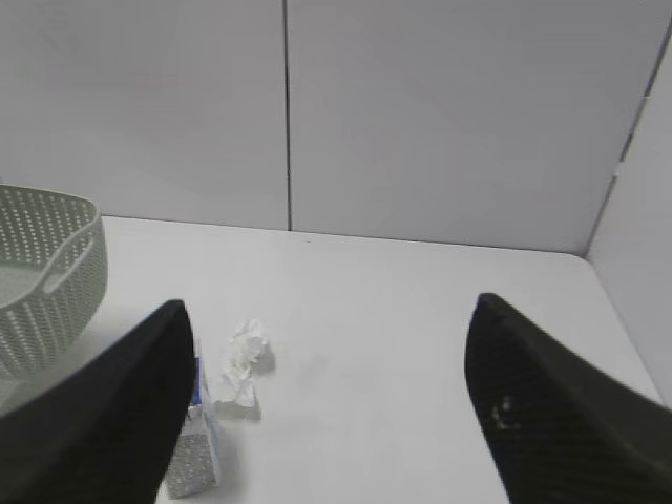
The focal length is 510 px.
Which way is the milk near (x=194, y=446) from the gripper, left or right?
Left, as far as I can tell.

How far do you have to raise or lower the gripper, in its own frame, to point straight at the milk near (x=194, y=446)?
The TCP, moving up or down in gripper coordinates to center on the milk near (x=194, y=446), needs to go 207 mm down.

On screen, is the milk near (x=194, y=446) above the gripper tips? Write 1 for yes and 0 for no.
0.

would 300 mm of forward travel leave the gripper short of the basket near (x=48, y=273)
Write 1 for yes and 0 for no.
0

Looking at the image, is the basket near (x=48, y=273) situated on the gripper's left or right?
Should be left.

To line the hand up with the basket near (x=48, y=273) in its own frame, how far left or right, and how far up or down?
Shift 191 mm to the left and 99 mm down.

